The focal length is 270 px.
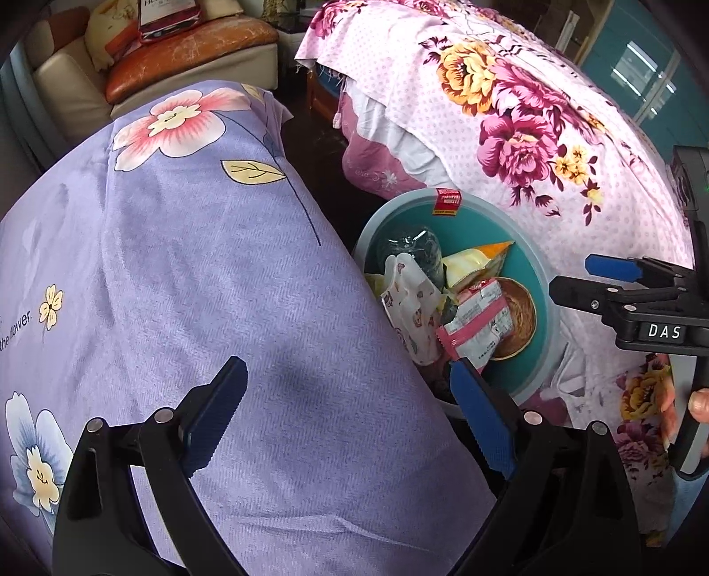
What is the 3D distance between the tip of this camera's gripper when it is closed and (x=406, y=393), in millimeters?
40

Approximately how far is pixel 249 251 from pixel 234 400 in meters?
0.09

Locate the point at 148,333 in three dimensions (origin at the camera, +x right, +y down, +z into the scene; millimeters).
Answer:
(-119, 27, 131)

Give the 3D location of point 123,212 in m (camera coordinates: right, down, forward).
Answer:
(-0.175, -0.060, 0.154)

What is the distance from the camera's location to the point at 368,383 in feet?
0.45

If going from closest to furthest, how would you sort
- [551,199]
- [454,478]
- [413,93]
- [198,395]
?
[198,395], [454,478], [551,199], [413,93]

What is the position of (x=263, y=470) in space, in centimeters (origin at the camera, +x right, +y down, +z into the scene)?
(-4.2, 9.3, 11.2)

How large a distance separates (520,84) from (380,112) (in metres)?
0.26

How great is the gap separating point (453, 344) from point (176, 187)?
0.26 m

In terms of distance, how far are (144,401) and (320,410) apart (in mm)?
105

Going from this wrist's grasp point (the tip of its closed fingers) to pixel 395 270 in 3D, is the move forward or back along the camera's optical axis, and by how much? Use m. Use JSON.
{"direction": "forward", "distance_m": 0.075}

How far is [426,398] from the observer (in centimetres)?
14.2

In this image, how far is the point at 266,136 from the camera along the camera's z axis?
207 mm

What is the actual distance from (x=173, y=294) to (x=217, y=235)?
1.85 inches

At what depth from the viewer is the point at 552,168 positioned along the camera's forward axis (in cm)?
23.4

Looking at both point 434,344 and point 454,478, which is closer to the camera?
point 454,478

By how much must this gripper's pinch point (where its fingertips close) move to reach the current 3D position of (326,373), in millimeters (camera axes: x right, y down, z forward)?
(-10, 9, 6)

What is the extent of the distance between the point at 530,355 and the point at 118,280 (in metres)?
0.37

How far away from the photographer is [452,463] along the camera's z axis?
0.12 meters

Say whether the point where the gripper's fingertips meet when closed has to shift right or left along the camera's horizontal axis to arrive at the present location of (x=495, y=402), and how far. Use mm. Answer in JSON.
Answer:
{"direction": "right", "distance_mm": 49}

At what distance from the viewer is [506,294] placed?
11.66 inches

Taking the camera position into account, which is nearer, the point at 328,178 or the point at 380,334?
the point at 380,334

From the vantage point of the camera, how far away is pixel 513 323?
0.935 ft

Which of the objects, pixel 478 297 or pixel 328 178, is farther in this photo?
pixel 328 178

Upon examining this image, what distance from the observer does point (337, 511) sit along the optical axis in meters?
0.11

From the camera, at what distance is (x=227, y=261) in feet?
0.51

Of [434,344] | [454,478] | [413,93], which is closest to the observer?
[454,478]
